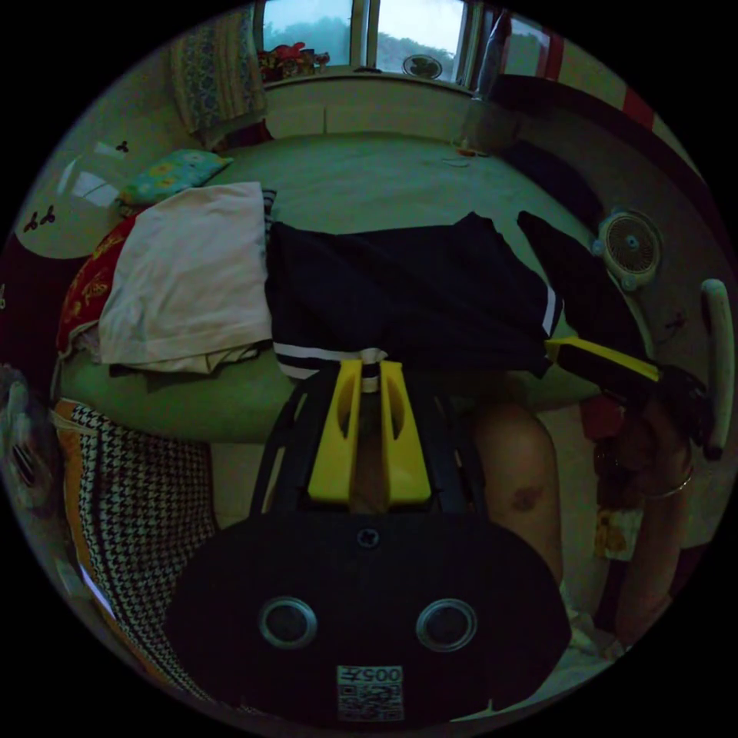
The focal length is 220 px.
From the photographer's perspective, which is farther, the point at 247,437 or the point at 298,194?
the point at 298,194

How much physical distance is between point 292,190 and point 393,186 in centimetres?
33.9

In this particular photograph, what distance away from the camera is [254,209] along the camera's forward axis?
13.42 inches

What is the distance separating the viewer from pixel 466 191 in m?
0.594

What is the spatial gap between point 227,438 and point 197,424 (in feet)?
0.238

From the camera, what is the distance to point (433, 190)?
1.865 feet

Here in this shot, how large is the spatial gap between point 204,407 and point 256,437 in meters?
0.118

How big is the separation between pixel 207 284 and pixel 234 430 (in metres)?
0.272

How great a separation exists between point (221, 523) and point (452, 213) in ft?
4.972

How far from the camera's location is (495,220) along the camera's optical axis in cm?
51.6

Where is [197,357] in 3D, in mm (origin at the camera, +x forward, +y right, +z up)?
(292, -295, 33)

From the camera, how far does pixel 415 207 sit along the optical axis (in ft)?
1.676

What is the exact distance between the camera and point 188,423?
1.129 ft

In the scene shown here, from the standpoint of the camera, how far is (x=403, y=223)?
47.6 centimetres

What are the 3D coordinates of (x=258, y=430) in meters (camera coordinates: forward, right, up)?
(0.362, -0.213, -0.099)

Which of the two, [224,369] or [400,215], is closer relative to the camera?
[224,369]

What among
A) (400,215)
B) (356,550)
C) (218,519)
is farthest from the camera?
(218,519)

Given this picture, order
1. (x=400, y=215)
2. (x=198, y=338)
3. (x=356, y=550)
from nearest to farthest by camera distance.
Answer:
(x=356, y=550) → (x=198, y=338) → (x=400, y=215)

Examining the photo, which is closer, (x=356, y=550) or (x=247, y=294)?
(x=356, y=550)

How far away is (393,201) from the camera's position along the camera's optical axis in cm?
51.7

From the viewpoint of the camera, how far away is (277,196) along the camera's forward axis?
0.511m

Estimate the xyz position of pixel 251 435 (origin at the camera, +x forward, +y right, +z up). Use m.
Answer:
(0.373, -0.237, -0.114)

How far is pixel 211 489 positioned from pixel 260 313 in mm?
932
